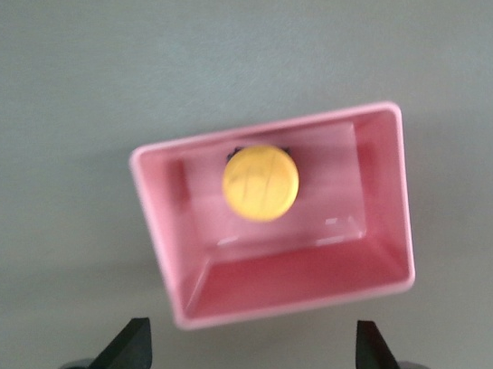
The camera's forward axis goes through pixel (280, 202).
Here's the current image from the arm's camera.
In the camera's frame, with x right, y down, z forward, what is the (x, y, z) position of the yellow button in cm? -> [-0.9, -0.9, 17.6]
